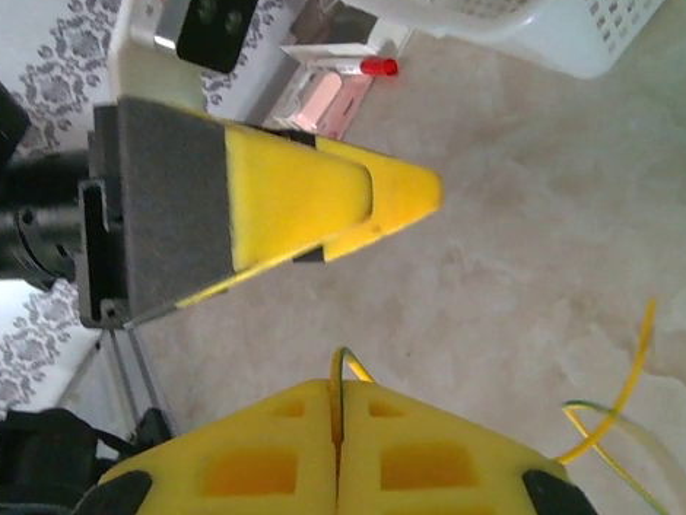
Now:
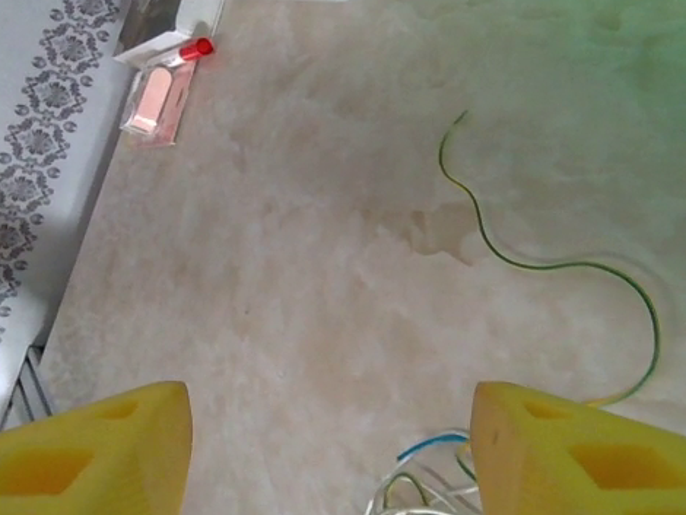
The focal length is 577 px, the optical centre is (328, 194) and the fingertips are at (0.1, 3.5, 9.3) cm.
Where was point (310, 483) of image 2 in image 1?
out of view
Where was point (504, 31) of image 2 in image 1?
out of view
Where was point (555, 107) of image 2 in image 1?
out of view
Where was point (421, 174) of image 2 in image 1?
[654, 288]
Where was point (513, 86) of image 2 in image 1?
out of view
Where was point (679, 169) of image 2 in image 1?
out of view
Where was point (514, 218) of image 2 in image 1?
out of view
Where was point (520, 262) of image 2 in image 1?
out of view
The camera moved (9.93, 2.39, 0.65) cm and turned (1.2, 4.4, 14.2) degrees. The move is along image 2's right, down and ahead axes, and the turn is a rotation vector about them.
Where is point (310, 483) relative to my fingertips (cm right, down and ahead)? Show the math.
Same point in image 1: out of view, so can't triangulate
Depth by eye ≈ 27.8 cm
Right of the camera ≈ -0.9 cm
Down from the camera ≈ 14.1 cm
Offset = (right, down, depth) - fingertips = (-0.9, 14.1, 27.8) - (0.1, 3.5, 9.3) = (-1.0, 10.6, 18.5) cm
Would closing now pinch that exact spot? no
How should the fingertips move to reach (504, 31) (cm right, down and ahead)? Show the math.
Same point in image 1: out of view, so can't triangulate
Depth by eye ≈ 26.6 cm
Right of the camera = (x - centre x) * depth / focal length = (504 - 328) * 26.6 / 577 = 8.1 cm
Down from the camera = (y - centre y) * depth / focal length = (31 - 194) * 26.6 / 577 = -7.5 cm
Offset = (right, down, depth) - fingertips = (8.1, -7.5, 26.6) - (0.1, 3.5, 9.3) = (8.0, -11.0, 17.3) cm
Would closing now pinch that exact spot? no
